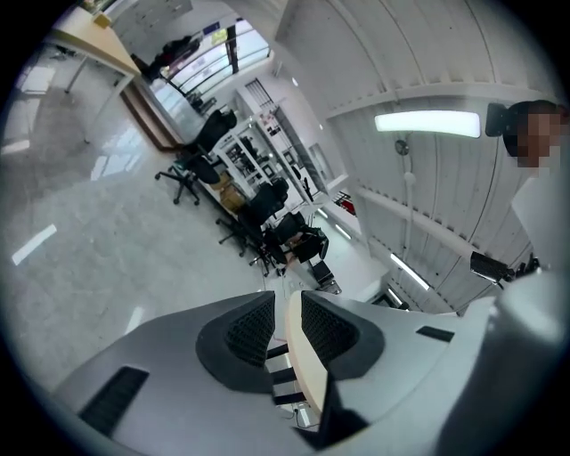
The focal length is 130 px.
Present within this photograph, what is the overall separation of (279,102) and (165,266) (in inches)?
95.67

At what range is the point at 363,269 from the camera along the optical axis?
4534mm

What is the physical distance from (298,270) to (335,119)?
4184 millimetres

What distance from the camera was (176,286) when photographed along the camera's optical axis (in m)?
0.77

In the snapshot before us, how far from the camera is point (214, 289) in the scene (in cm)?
108.0

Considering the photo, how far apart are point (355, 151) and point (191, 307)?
3.37 m

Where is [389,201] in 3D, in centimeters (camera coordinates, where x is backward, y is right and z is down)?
(-223.4, 201.9, -50.3)

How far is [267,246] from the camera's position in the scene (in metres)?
2.01

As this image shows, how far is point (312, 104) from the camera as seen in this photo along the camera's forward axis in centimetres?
206.7

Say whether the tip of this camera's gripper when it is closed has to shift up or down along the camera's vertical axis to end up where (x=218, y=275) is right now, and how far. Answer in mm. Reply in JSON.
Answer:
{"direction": "down", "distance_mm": 442}

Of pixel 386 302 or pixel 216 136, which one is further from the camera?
pixel 386 302

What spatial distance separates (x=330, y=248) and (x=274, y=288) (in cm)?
426.0

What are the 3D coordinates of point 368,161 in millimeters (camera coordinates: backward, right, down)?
(-2232, 1593, -1281)

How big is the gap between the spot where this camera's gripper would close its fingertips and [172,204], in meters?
1.66

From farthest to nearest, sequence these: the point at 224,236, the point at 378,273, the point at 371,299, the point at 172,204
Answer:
the point at 371,299 → the point at 378,273 → the point at 224,236 → the point at 172,204

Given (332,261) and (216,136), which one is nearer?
(216,136)

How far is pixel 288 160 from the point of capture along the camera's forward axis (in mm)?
2127

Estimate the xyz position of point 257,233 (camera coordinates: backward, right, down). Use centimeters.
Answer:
(-180.8, -38.7, 8.7)

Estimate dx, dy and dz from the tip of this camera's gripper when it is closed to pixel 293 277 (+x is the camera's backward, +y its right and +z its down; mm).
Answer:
(-3464, 191, 1328)

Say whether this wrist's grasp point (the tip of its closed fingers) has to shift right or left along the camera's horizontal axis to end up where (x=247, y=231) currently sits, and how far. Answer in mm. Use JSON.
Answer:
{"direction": "left", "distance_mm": 493}

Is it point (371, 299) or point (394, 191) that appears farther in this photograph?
point (371, 299)

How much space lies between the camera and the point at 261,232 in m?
1.98

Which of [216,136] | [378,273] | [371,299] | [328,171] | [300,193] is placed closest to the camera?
[216,136]

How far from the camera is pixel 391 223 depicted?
2.69m

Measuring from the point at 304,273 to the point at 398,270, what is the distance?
3087 mm

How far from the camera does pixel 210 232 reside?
1.58 metres

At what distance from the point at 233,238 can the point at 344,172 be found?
8.944 feet
